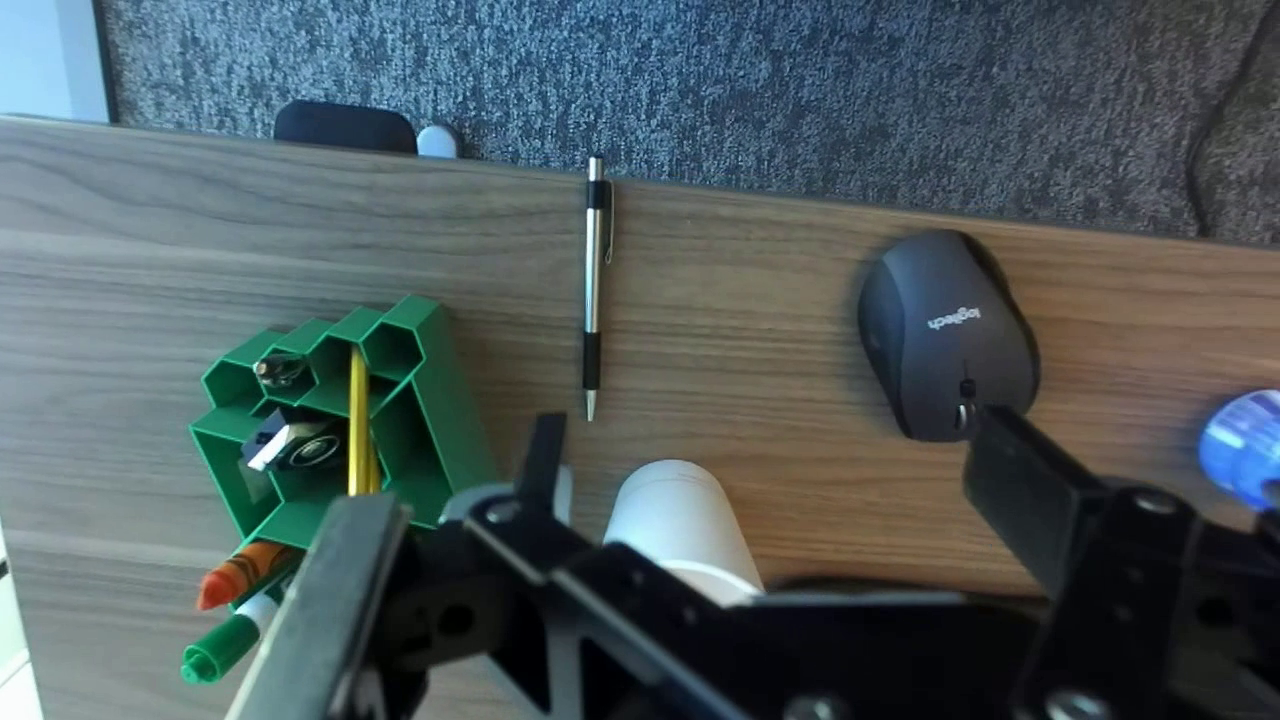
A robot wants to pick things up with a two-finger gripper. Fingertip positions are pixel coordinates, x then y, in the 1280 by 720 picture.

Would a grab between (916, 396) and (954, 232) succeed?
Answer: No

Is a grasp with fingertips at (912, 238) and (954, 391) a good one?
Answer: No

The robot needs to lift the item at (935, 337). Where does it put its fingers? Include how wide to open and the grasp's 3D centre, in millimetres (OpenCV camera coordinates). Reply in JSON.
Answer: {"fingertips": [[848, 371], [1030, 296]], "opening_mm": 85, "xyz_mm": [137, -11, 336]}

